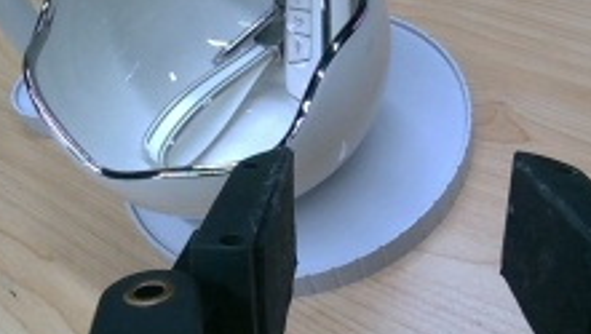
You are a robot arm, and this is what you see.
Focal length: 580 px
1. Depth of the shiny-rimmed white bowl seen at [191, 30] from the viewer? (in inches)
11.0 in
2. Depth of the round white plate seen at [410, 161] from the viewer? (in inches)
9.7 in
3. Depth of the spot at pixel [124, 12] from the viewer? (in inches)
10.5 in
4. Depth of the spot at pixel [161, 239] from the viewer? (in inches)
10.1 in
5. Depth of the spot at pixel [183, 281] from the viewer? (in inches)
2.9 in
